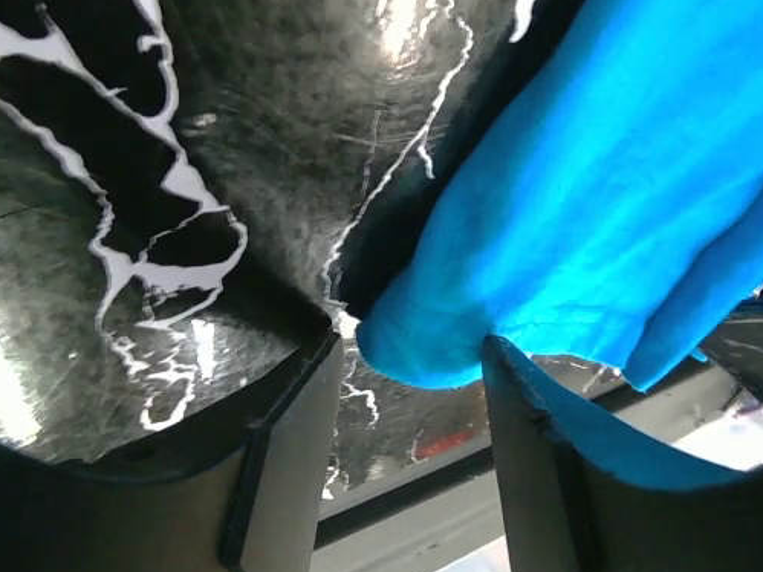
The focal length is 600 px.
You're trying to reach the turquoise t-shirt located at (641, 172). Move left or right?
Right
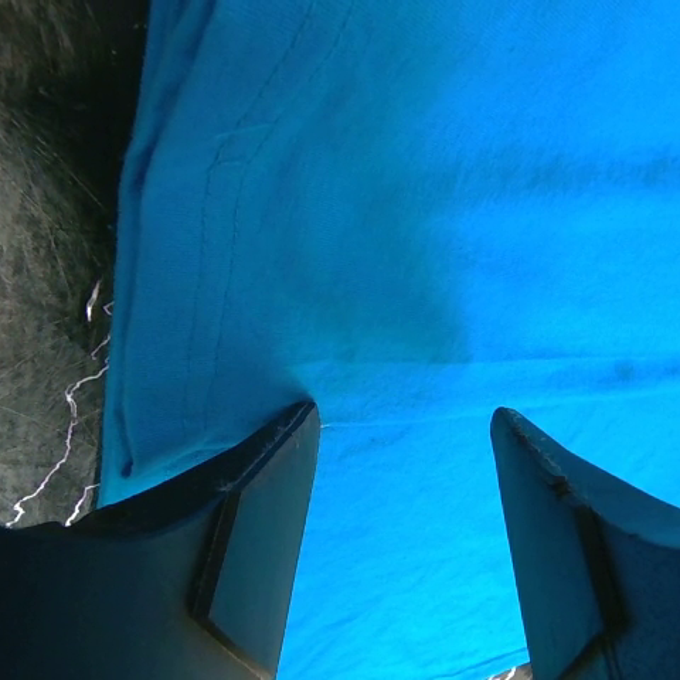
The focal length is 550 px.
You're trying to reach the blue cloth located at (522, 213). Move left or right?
Right
